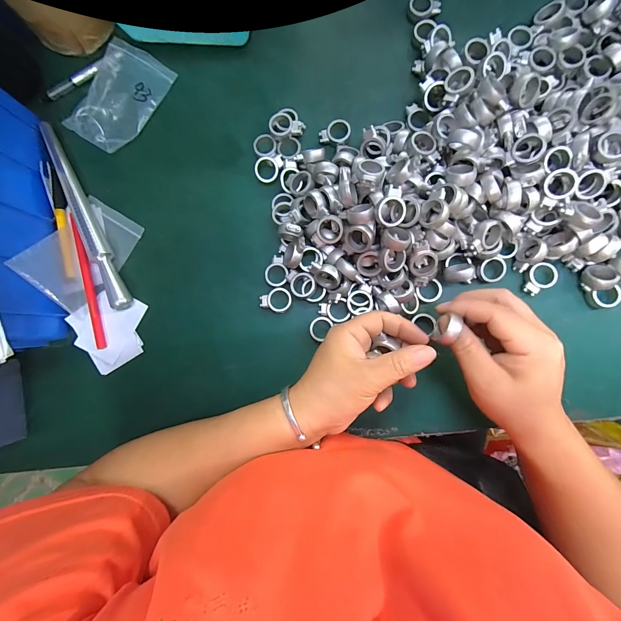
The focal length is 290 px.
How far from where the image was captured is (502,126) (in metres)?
0.274

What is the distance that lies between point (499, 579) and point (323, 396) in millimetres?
138

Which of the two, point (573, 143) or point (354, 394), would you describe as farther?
point (573, 143)

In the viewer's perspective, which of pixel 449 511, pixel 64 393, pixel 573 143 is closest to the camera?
pixel 449 511

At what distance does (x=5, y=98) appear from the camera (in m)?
0.304

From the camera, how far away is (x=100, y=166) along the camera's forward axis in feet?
1.114

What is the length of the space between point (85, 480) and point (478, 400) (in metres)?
0.302

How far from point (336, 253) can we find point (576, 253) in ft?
0.740

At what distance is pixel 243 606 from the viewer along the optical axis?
0.122m

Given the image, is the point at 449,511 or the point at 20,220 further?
the point at 20,220

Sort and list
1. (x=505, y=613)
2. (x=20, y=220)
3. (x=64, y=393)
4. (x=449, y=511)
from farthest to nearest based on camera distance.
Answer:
1. (x=64, y=393)
2. (x=20, y=220)
3. (x=449, y=511)
4. (x=505, y=613)

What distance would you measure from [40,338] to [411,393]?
40.4cm

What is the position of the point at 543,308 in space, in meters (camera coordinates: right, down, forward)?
(0.236, -0.002, 0.298)

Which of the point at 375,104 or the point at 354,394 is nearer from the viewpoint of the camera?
the point at 354,394

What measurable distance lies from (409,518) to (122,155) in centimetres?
44.4

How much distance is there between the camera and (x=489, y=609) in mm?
148

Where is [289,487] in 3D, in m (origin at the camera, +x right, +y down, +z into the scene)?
(-0.013, 0.113, 0.187)

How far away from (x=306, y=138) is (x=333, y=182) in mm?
76

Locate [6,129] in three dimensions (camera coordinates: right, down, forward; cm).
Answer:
(-31.0, -18.4, 30.0)

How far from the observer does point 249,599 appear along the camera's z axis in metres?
0.125

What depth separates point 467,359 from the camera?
0.223 m

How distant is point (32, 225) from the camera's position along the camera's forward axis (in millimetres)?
309

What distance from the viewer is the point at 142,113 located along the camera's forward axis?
0.334 m
